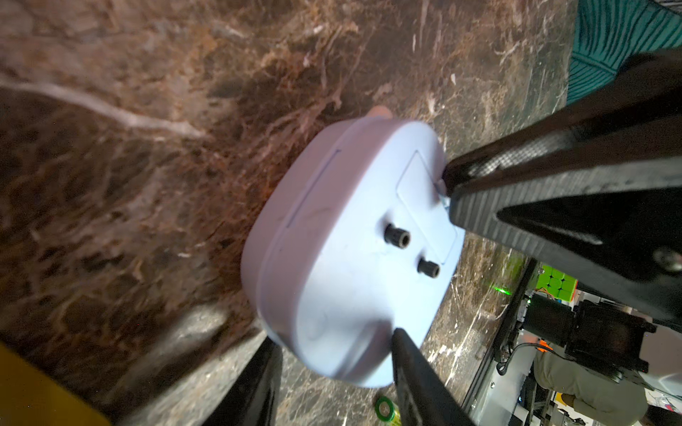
Range to the surface at (570, 358)? Round it.
~15 inches
Compare the small green battery @ (386, 407) with the battery cover @ (425, 206): which one is closer to the camera?
the battery cover
In this photo, does the surface at (413, 22) lie less than 11 inches from the point the shot was taken from?
yes
Under 1 inch from the camera, the surface at (399, 164)?
no
Based on this photo, what's the distance between the small green battery @ (386, 407) and the battery cover @ (425, 206)? Round it.
~6 inches
Let me know the depth of the surface at (323, 319). Round it.
~3 inches
